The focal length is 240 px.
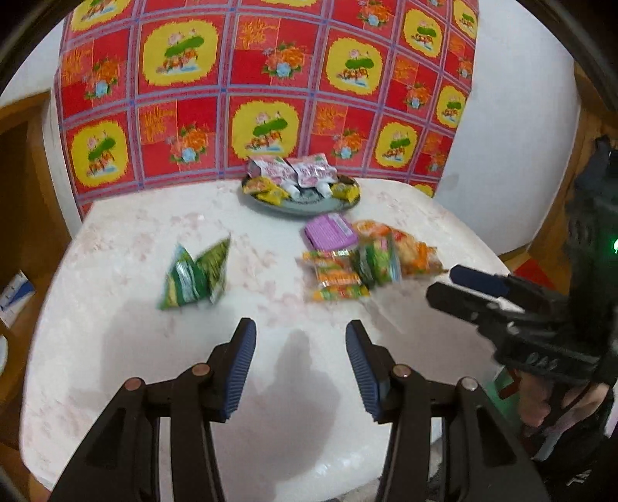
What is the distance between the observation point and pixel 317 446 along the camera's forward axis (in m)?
0.11

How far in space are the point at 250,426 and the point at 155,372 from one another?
76 millimetres

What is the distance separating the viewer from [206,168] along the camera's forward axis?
0.36 m

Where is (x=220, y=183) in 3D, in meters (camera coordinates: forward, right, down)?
(0.358, -0.130, -0.131)

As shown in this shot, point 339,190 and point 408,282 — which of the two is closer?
point 408,282

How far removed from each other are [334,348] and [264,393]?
62mm

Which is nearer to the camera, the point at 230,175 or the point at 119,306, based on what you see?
the point at 119,306

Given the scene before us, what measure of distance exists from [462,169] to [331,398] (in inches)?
29.89

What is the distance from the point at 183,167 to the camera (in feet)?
1.11

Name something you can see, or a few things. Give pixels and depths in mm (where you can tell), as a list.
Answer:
- white marbled table (154, 347): 144 mm
- purple box (328, 231): 251 mm
- dark round plate (270, 205): 276 mm
- green triangular packet (197, 276): 165 mm
- orange bag (401, 247)

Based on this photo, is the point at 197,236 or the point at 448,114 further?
the point at 448,114

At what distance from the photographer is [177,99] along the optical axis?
258 mm

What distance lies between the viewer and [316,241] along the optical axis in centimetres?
24.3

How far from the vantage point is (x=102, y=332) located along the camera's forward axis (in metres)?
0.14

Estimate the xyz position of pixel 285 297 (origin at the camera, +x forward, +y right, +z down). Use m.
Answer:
(0.200, -0.012, 0.029)

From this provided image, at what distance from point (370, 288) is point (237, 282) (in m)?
0.12

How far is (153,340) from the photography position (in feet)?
0.49

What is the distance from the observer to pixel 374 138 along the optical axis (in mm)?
422
